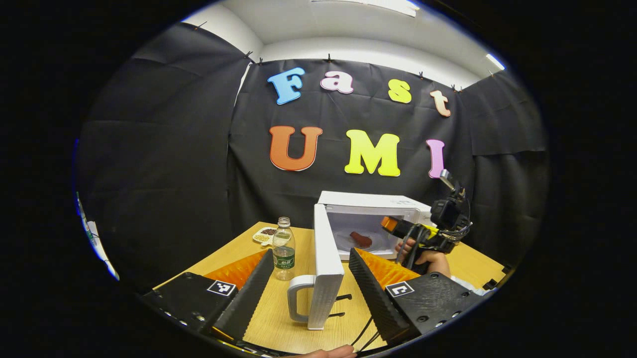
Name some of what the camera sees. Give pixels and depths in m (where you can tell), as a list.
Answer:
- counter (278,318)
- door (326,263): 0.141 m
- water bottle (284,248)
- cable (361,334)

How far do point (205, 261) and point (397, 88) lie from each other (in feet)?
4.793

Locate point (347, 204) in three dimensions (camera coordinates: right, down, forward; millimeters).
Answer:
(93, 74, 453)

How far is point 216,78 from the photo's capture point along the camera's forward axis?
22.60 inches

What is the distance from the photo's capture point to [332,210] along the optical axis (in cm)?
43.4

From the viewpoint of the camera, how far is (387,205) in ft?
1.516

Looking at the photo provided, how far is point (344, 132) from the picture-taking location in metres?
0.857

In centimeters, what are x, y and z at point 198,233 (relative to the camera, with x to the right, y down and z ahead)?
(-61.3, 31.1, 62.6)

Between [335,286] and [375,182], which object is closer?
[335,286]

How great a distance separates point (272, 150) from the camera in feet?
2.755

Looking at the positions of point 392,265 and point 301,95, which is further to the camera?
point 301,95

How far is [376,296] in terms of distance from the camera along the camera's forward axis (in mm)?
66

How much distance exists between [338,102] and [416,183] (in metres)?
0.727

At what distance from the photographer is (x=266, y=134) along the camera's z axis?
33.01 inches

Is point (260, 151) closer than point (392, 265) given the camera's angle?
No

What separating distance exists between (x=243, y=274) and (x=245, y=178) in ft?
2.721

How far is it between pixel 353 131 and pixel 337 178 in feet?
1.061

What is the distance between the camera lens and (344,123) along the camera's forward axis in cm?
85.7
